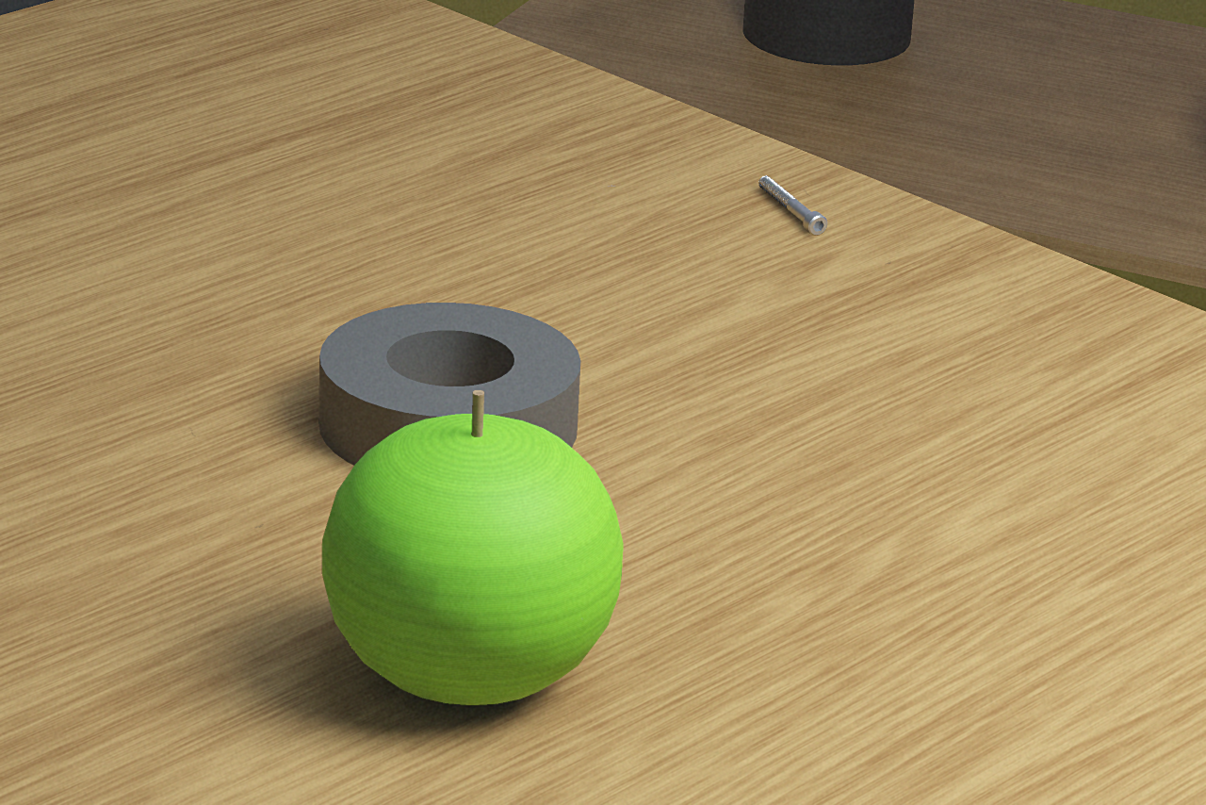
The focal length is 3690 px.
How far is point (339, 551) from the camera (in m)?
0.789
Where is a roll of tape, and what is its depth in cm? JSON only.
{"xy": [442, 372], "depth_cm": 93.9}
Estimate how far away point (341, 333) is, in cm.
93.0
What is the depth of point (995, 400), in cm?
95.6
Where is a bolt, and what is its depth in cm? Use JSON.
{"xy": [793, 205], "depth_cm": 105.2}
